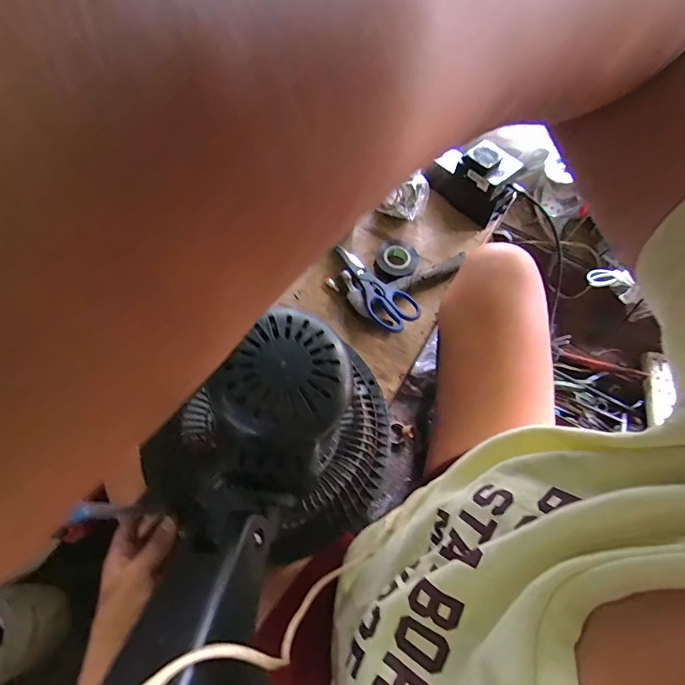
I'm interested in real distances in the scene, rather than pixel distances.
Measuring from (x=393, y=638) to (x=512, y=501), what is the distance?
107 mm

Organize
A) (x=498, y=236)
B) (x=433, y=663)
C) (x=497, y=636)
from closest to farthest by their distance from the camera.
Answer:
(x=497, y=636)
(x=433, y=663)
(x=498, y=236)

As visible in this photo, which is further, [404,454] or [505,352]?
[404,454]

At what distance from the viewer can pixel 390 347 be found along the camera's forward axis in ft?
1.884

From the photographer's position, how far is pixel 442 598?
0.219 metres

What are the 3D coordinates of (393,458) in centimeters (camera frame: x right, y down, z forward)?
(10.6, 24.3, 82.9)

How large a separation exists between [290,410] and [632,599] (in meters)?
0.185

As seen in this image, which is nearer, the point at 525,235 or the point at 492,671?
the point at 492,671

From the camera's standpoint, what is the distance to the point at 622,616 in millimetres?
165

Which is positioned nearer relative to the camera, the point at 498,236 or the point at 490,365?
the point at 490,365

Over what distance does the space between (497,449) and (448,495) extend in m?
0.054

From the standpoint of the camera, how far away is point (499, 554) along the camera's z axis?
0.681ft

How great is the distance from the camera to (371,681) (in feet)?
0.708

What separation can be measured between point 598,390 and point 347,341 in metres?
0.566

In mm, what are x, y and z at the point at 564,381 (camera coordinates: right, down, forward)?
(455, 80, 812)

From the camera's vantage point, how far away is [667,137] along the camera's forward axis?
0.152 metres

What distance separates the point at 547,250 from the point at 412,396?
0.419 meters

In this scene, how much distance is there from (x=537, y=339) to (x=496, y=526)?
0.345m

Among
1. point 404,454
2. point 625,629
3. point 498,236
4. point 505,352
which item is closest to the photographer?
point 625,629

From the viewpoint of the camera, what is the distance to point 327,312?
596mm

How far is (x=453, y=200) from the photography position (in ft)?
2.195

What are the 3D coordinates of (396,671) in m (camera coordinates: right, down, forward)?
(0.029, 0.179, 0.215)

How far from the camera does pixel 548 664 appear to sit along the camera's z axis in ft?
0.552
